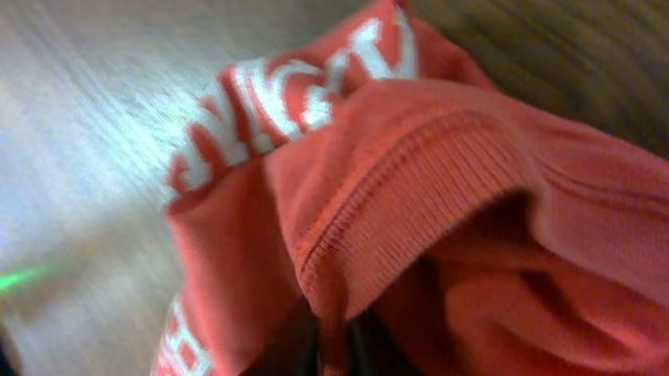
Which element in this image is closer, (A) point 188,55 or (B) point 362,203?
(B) point 362,203

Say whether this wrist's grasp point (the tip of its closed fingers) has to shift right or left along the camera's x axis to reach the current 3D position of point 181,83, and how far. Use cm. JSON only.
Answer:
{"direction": "left", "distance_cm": 7.8}

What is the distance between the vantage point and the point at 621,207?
0.087 metres

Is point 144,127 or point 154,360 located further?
point 154,360

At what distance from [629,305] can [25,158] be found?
1.218 ft

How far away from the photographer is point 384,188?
0.245 ft

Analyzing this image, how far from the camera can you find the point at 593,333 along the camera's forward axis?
99 millimetres

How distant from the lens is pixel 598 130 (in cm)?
10.1

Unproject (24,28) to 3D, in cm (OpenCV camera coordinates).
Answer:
(-21.5, -11.1, 23.6)

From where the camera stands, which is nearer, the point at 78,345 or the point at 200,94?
the point at 200,94

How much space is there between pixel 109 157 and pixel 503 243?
22.7 centimetres

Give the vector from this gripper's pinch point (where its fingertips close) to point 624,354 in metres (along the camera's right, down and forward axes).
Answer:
(0.084, 0.013, 0.002)

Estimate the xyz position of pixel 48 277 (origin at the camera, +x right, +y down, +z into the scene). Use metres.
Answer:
(-0.234, 0.075, 0.278)

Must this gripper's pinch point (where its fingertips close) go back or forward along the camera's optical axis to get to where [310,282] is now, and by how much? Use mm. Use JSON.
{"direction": "back", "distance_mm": 18}

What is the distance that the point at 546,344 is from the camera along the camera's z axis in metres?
0.102

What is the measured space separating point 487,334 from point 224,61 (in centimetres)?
15.7

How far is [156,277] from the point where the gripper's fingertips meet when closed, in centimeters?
16.1

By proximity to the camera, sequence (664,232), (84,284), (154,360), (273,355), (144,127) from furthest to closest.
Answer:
(84,284) > (154,360) > (144,127) > (664,232) > (273,355)

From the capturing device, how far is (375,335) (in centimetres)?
6.7

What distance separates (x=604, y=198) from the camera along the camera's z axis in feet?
0.286

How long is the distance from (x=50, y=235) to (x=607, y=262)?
0.344 meters

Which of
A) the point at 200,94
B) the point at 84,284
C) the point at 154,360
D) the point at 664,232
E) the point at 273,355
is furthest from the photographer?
the point at 84,284

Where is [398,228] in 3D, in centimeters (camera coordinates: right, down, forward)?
(1.5, 0.9, 7.5)

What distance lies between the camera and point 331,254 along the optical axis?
0.252 ft

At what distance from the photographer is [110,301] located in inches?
9.46

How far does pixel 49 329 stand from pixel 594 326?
15.14 inches

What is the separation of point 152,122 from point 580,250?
20.3cm
